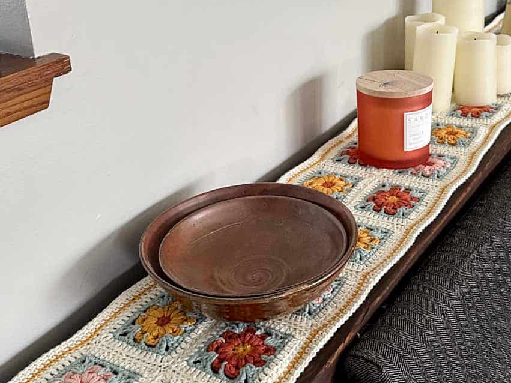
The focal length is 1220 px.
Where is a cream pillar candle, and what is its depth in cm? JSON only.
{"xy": [437, 60], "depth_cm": 172.7}
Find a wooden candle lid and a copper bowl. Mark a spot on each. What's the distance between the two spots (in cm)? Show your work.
Wooden candle lid: pixel (394, 84), depth ≈ 158.1 cm
Copper bowl: pixel (241, 299), depth ≈ 125.3 cm
Difference across the image ≈ 32.7 cm
Depth difference = 158.1 - 125.3 = 32.8 cm
Total distance = sqrt(difference across the image^2 + depth difference^2) = sqrt(32.7^2 + 32.8^2) = 46.3 cm
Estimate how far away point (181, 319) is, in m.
1.319
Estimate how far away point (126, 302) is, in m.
1.343
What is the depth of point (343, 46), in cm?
169.8
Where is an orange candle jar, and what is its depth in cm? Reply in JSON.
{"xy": [394, 118], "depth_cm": 155.7}
